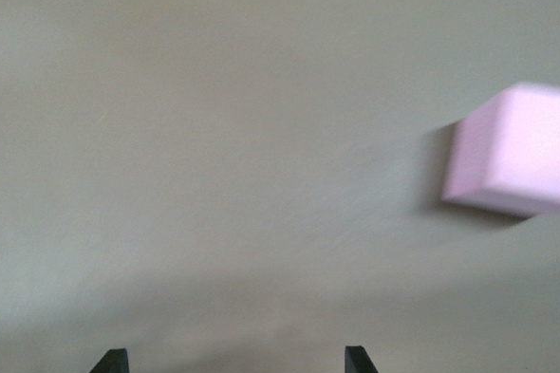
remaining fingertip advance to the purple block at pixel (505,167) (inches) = 1.8
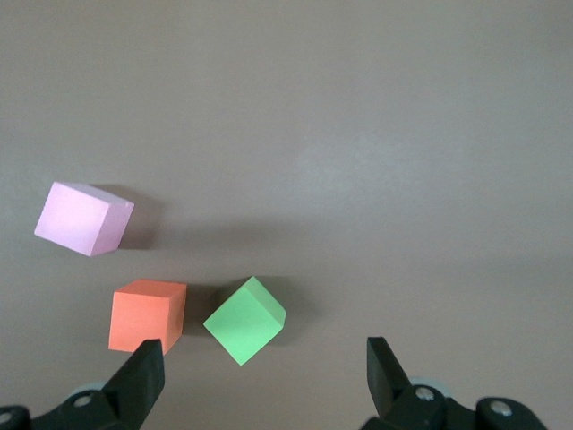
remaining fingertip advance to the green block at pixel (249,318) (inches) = 7.3
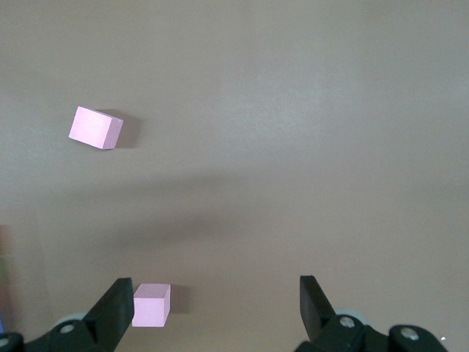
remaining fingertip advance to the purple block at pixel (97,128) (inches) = 13.9
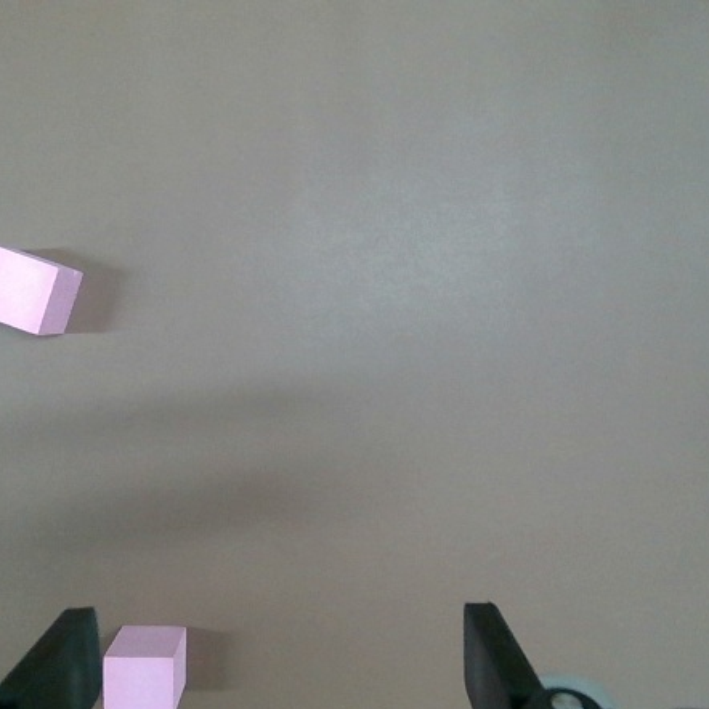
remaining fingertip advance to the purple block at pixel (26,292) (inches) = 14.2
